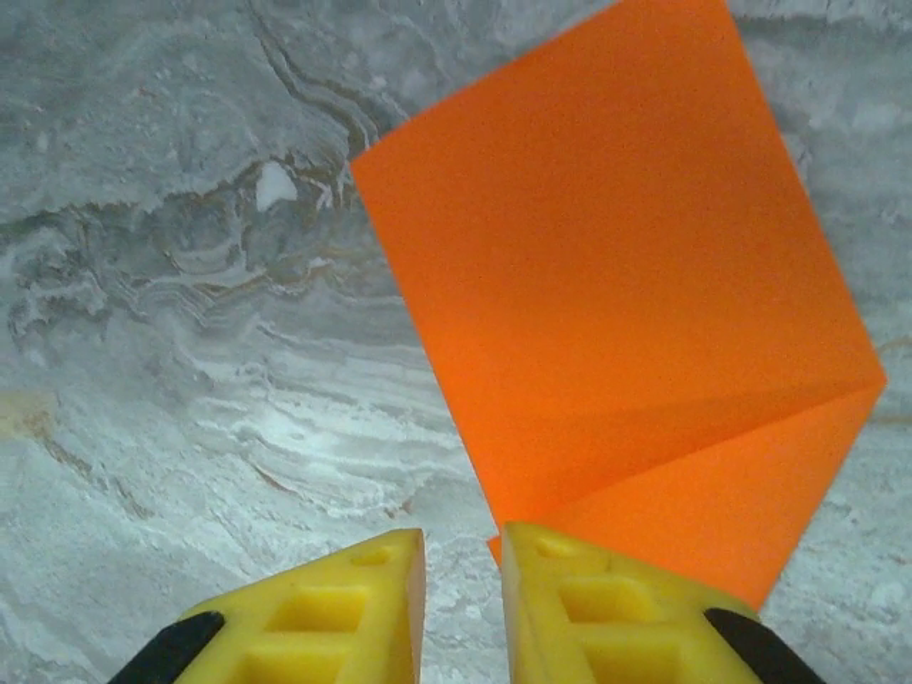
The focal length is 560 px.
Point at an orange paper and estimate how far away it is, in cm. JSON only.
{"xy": [641, 328], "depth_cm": 13.7}
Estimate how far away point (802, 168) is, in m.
0.13
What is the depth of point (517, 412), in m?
0.15
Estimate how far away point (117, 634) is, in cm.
27.6
